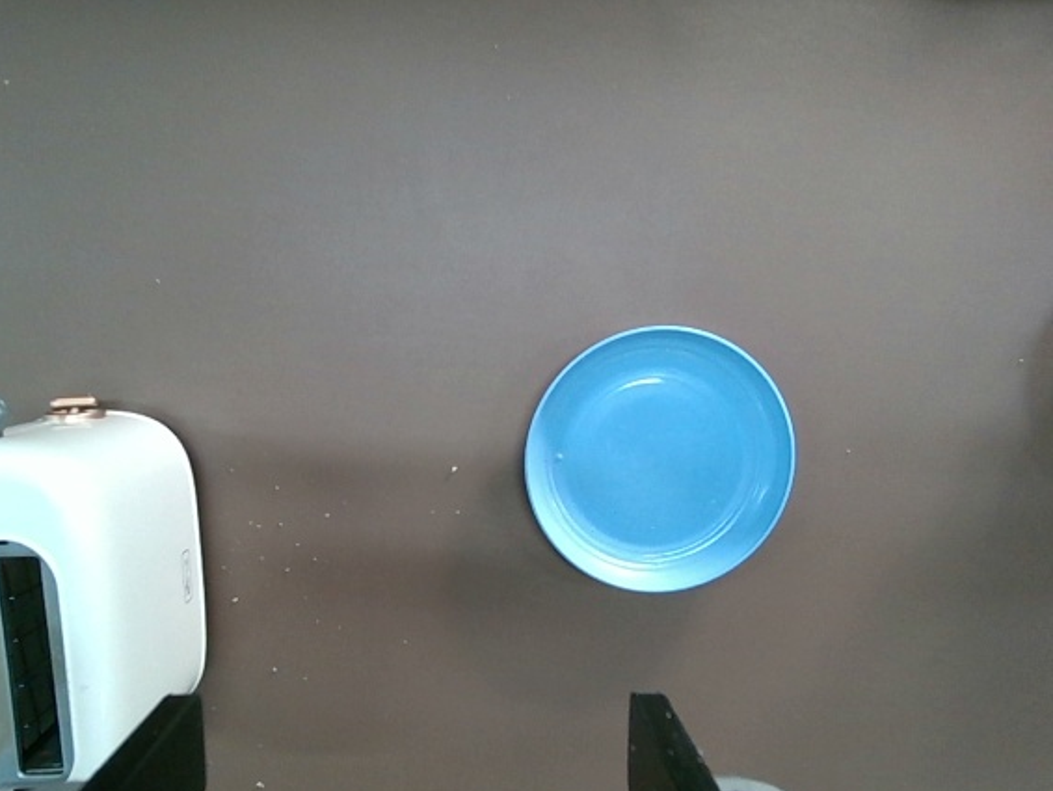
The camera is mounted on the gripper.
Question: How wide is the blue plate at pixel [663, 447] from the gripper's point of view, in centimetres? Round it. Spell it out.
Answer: Twenty centimetres.

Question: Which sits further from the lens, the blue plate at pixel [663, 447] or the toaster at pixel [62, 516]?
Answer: The blue plate.

